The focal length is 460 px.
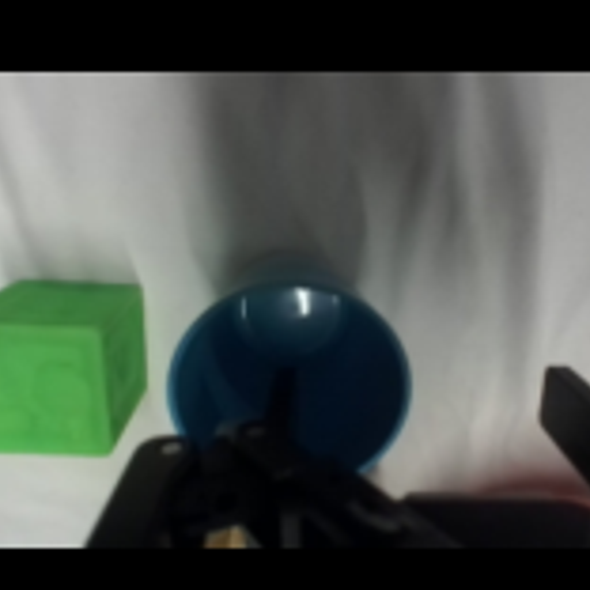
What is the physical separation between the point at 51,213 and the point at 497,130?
7.95 inches

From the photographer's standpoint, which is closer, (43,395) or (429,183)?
(43,395)

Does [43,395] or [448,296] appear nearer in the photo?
[43,395]

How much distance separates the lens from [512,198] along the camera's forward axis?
209mm

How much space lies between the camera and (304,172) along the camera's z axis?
8.19 inches

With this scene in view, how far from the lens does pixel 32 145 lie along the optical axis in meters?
0.208

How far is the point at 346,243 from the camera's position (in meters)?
0.217

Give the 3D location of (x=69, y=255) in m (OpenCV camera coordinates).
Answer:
(-0.102, -0.018, 0.222)

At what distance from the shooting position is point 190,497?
96 mm

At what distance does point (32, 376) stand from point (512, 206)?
0.712 feet

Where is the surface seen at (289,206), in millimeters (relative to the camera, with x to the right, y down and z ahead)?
(-2, -41, 213)

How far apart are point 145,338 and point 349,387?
0.105 metres

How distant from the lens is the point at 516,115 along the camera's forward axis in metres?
0.198

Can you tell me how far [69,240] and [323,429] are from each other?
5.59 inches

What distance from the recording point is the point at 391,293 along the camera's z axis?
223mm

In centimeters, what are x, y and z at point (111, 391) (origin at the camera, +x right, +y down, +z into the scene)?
(-7.4, 3.9, 19.2)

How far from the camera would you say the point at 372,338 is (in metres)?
0.189

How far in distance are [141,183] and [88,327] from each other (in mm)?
70

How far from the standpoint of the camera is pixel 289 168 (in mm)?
208

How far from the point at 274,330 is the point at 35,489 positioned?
0.161m
